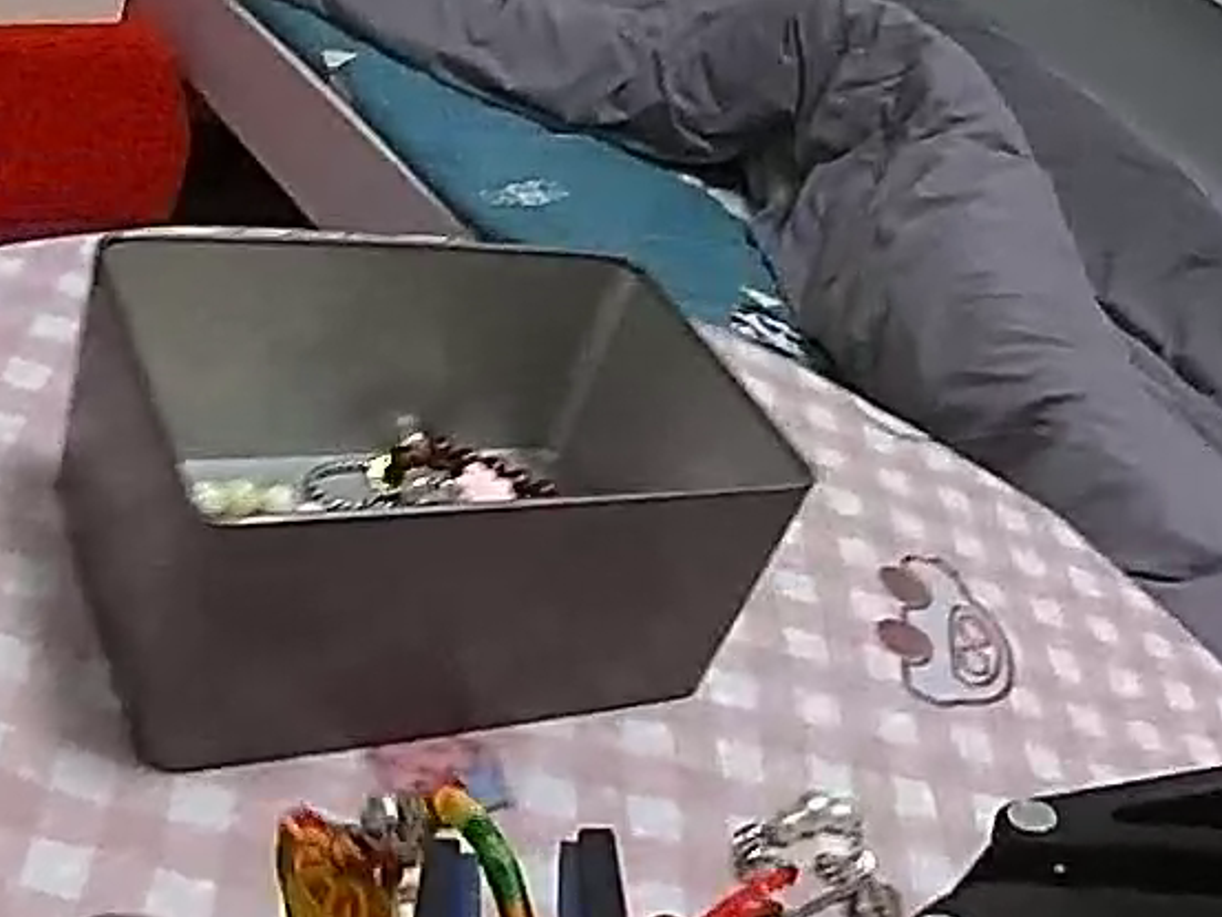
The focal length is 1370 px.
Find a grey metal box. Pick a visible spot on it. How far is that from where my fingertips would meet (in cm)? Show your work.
Where the fingertips would meet: at (511, 894), depth ≈ 13.1 cm
Grey metal box: at (228, 352), depth ≈ 31.5 cm
Forward = object depth - fingertip depth = 31.5 - 13.1 = 18.4 cm
Right of the fingertips ≈ -6.7 cm
Down from the fingertips ≈ -7.8 cm
Straight-line distance = sqrt(forward^2 + right^2 + down^2) = sqrt(18.4^2 + (-6.7)^2 + (-7.8)^2) = 21.1 cm
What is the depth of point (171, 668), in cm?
24.7
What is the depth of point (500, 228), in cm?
114.2
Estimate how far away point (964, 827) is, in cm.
32.6
